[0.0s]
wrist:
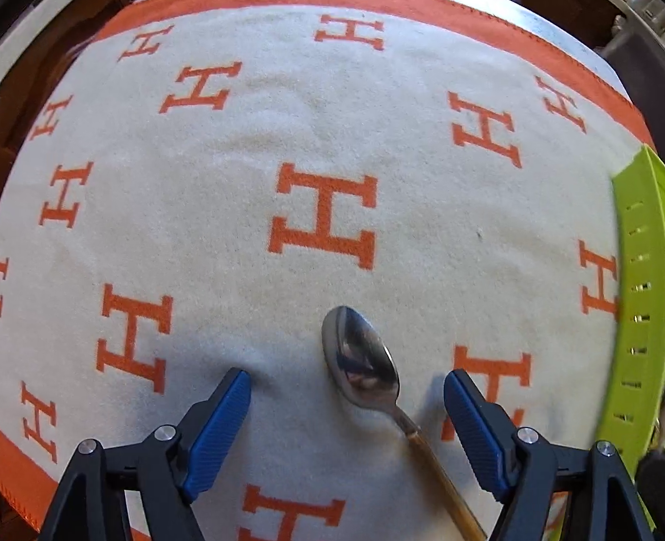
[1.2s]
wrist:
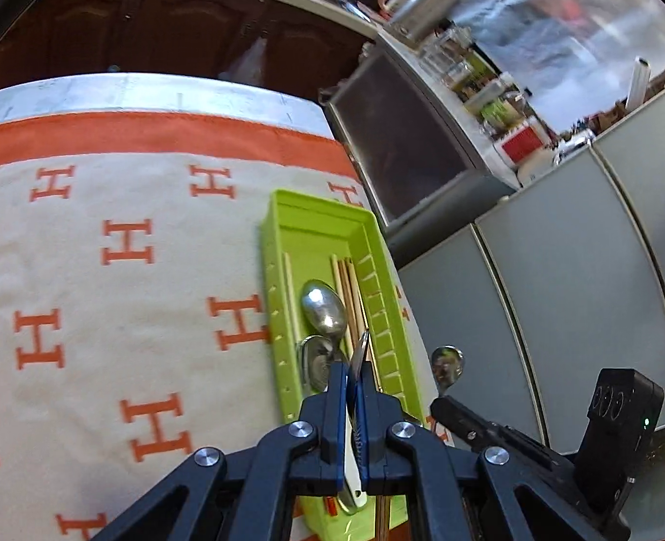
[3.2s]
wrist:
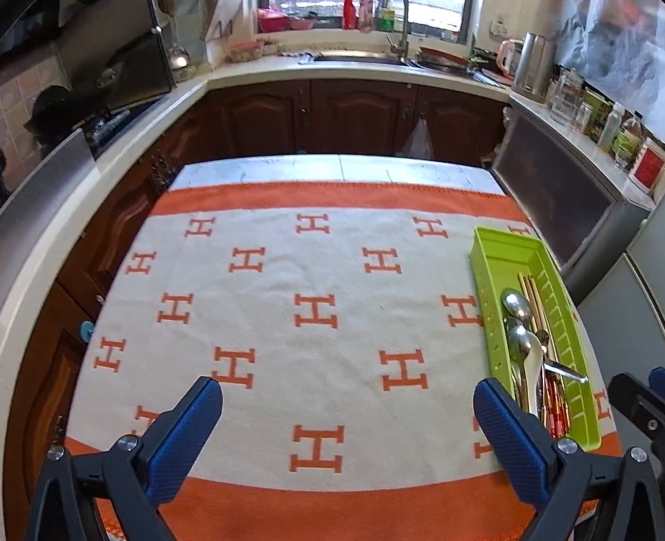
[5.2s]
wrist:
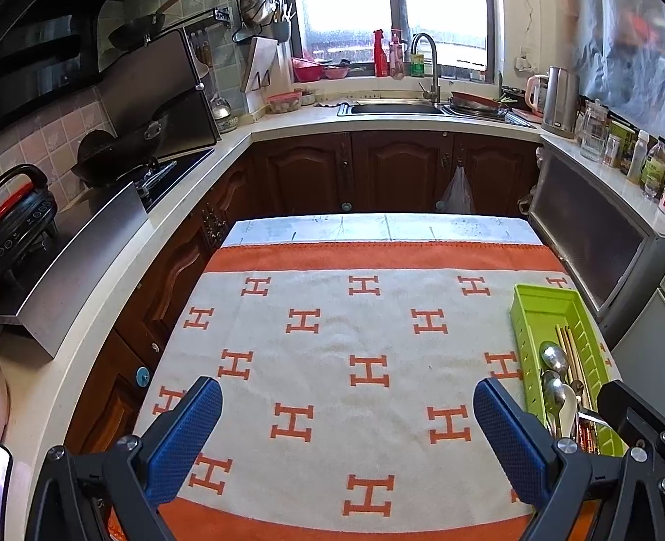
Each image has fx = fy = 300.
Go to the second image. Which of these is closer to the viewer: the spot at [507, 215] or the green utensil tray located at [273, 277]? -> green utensil tray located at [273, 277]
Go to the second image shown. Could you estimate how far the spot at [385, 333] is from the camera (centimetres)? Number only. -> 27.9
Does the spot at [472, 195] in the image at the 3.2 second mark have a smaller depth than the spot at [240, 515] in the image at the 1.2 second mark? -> no
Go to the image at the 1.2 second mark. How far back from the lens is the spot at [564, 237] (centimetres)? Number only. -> 44.7
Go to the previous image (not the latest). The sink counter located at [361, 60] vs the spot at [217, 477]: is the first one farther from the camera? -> yes
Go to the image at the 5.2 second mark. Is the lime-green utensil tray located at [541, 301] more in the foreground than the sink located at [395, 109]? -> yes
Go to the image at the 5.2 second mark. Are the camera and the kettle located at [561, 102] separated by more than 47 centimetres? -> yes
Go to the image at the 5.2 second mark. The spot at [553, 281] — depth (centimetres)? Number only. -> 41.9
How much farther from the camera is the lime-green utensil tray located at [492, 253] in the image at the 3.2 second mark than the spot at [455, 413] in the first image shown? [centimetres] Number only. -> 29.0
